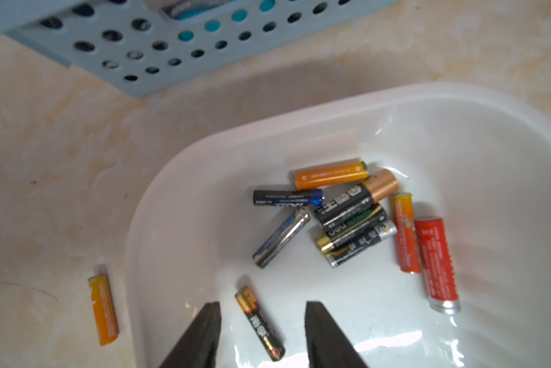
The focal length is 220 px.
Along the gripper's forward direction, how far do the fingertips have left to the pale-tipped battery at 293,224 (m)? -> 0.05 m
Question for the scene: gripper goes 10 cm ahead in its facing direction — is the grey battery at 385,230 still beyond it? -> no
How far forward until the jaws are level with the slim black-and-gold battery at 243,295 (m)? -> 0.03 m
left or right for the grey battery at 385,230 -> right
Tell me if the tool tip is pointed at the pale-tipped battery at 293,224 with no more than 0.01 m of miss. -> no
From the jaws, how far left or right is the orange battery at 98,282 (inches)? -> 4 in left
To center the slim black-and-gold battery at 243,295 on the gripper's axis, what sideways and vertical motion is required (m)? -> 0.01 m left / 0.03 m down
